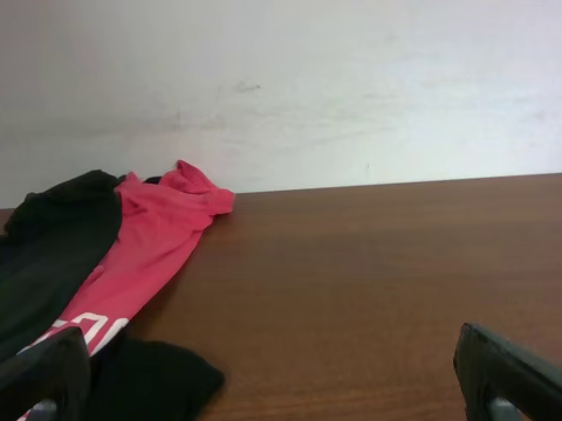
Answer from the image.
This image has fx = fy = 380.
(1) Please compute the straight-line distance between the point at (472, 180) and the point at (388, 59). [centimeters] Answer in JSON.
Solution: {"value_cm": 24.4}
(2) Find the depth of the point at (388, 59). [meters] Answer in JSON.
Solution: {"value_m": 0.548}
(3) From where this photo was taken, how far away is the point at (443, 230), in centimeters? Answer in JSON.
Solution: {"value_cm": 48.9}
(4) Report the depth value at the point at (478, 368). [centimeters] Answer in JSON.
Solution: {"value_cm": 8.6}
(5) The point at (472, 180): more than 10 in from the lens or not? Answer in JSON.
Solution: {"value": true}
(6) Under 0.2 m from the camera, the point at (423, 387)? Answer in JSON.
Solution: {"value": false}
